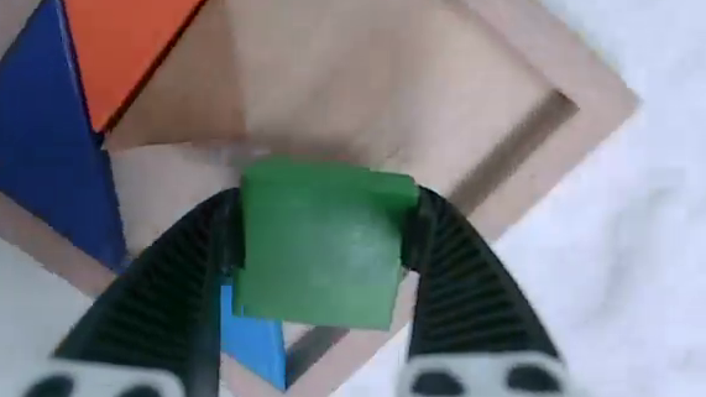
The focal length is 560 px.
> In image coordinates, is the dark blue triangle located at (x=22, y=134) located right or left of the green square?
left
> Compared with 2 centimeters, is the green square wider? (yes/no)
yes
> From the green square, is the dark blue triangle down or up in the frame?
up
